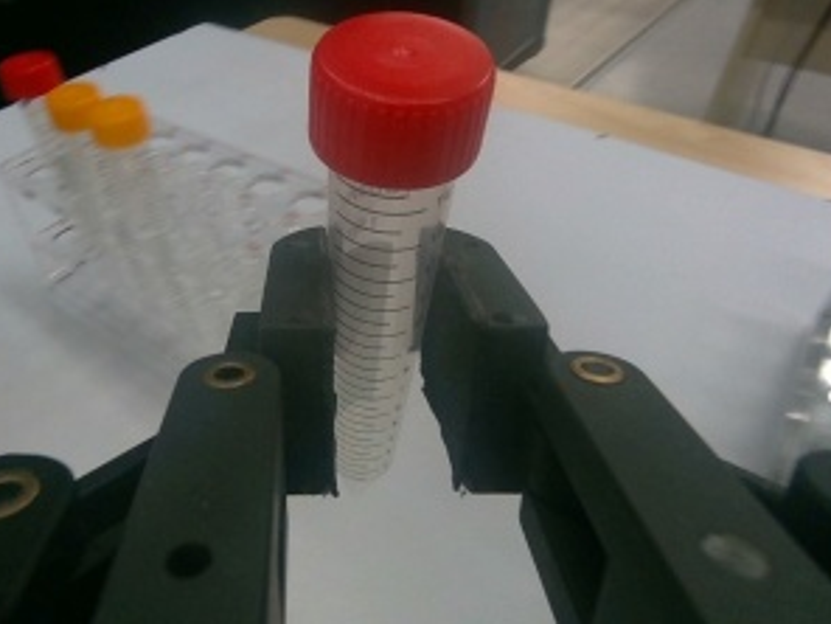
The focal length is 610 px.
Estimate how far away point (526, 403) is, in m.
0.078
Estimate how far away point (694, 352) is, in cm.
27.9
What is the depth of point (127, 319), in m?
0.308
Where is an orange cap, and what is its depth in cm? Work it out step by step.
Position in the image: (122, 125)
Endpoints: (95, 130), (148, 113)
Apparent size = sqrt((148 - 95)**2 + (130 - 113)**2) = 56 px
Actual size ~ 1.9 cm
Depth = focal length * actual size / apparent size = 610 * 1.9 / 56 = 20.7 cm
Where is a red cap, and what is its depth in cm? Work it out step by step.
Position in the image: (402, 71)
Endpoints: (310, 99), (489, 99)
Apparent size = 489 - 310 = 179 px
Actual size ~ 1.9 cm
Depth = focal length * actual size / apparent size = 610 * 1.9 / 179 = 6.5 cm
